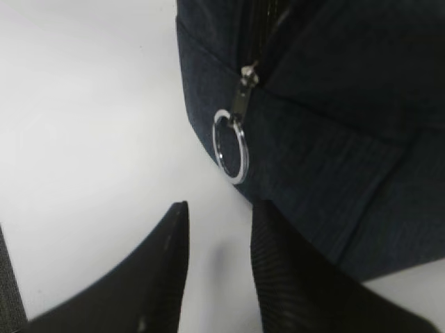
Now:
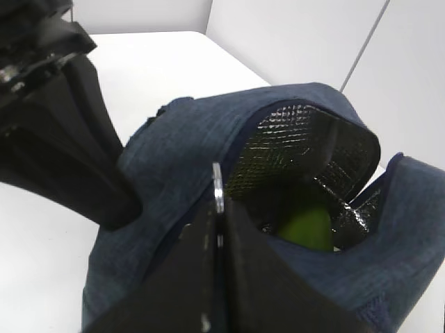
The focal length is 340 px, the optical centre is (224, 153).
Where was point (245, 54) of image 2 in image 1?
out of view
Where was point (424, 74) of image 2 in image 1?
out of view
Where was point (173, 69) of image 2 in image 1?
out of view
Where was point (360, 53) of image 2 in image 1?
out of view
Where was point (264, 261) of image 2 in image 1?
on the gripper
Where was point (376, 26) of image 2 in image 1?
out of view
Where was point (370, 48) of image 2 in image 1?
out of view
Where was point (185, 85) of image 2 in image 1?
out of view
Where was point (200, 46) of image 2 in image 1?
out of view
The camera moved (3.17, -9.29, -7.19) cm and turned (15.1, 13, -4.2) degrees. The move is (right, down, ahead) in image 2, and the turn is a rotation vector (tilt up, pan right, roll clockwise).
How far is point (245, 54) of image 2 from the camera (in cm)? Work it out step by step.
Match in image 1: out of view, so can't triangulate
Estimated depth: about 79.0 cm
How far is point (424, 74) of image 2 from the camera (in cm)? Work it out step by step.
Match in image 1: out of view, so can't triangulate
Estimated depth: about 50.2 cm
